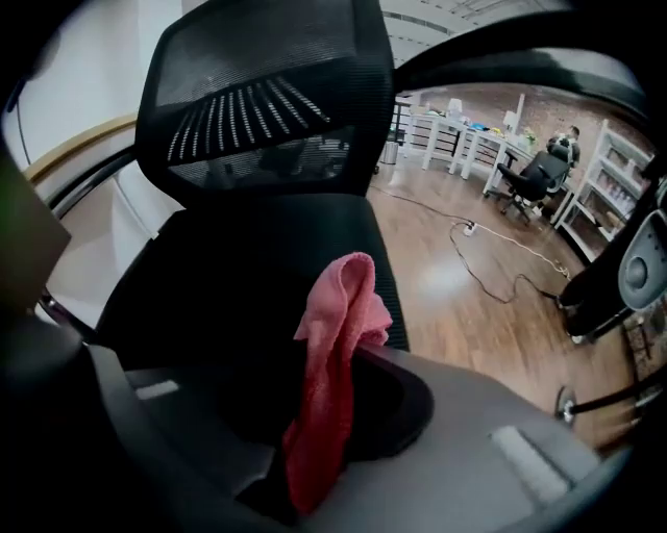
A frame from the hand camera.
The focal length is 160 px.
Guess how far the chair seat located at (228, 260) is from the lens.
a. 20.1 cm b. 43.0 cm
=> a
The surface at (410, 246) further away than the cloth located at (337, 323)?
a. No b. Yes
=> b
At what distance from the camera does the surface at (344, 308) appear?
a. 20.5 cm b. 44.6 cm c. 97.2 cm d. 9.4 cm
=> d
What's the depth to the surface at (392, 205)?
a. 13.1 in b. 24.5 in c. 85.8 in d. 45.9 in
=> d
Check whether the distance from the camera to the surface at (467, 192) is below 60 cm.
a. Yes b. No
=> b
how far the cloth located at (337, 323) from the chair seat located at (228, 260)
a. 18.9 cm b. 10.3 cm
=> a
